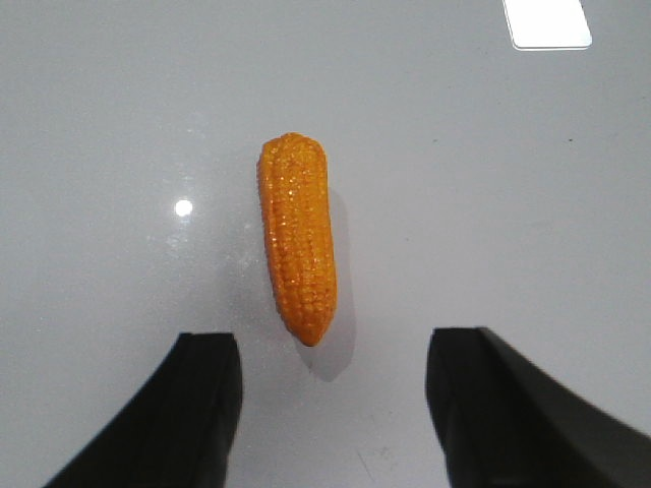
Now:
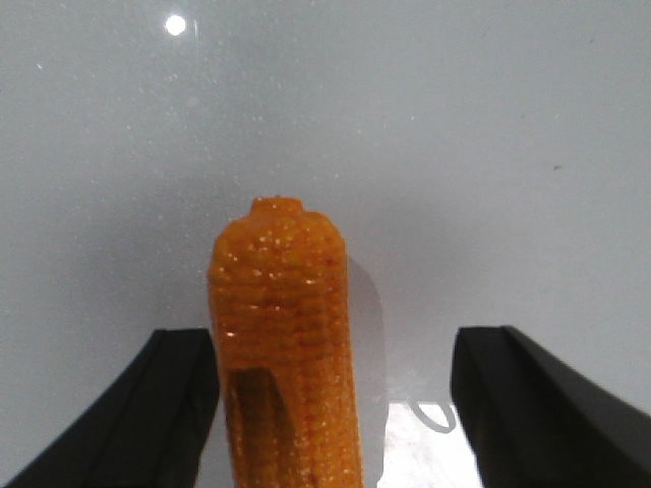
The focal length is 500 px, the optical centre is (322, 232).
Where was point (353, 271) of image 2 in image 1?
[331, 188]
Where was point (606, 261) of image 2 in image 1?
[464, 184]
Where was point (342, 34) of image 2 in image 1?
[325, 87]
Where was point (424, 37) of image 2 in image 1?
[366, 89]
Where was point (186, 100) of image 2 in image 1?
[246, 113]
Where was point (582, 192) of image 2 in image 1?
[448, 153]
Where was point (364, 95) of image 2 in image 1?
[336, 111]
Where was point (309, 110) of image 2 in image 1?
[308, 117]
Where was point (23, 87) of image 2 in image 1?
[163, 107]
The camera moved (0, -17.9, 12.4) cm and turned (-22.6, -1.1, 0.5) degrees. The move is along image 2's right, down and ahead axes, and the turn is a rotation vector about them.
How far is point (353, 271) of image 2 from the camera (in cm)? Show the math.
In image 1: (331, 188)
Lens distortion: small
Corrected for the turn = (331, 188) rotated by (22.6, 1.1, -0.5) degrees = (341, -30)
Shift in y = -30 − 271 = -301 px
Pixels from centre = -30 − 232 = -262 px
Depth = (focal length × move down − pixels from centre × move ahead) / shift = (500 × (-17.9) − (-262) × 12.4) / (-301) = (-8950 − (-3248.8)) / (-301) = -5701.2 / (-301) = 18.9 cm
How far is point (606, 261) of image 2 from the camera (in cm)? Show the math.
In image 1: (464, 184)
Lens distortion: small
Corrected for the turn = (464, 184) rotated by (22.6, 1.1, -0.5) degrees = (492, -37)
Shift in y = -37 − 261 = -298 px
Pixels from centre = -37 − 232 = -269 px
Depth = (focal length × move down − pixels from centre × move ahead) / shift = (500 × (-17.9) − (-269) × 12.4) / (-298) = (-8950 − (-3335.6)) / (-298) = -5614.4 / (-298) = 18.8 cm
